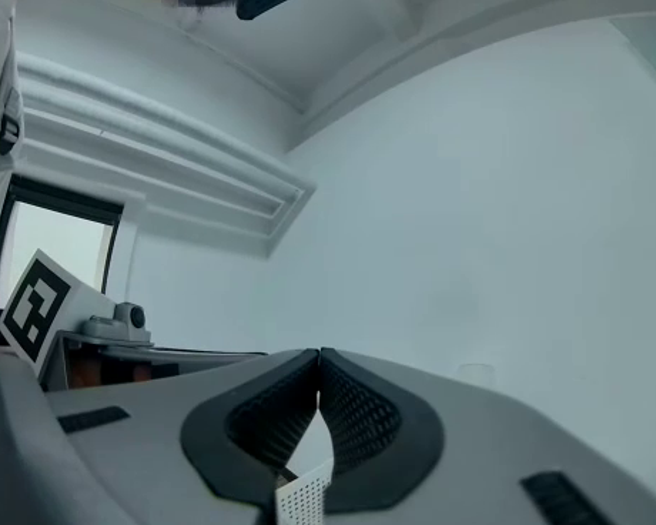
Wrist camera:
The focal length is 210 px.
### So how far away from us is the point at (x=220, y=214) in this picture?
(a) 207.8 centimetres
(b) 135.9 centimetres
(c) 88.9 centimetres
b

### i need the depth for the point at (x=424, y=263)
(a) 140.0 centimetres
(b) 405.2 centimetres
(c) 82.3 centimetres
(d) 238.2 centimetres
c

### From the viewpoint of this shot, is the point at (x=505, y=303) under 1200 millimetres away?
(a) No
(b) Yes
b

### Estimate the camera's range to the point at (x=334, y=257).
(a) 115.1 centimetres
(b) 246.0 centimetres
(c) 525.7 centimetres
a

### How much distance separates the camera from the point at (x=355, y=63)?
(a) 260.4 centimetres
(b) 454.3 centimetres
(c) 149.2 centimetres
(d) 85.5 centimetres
c

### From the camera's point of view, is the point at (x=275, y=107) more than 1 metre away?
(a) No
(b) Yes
b

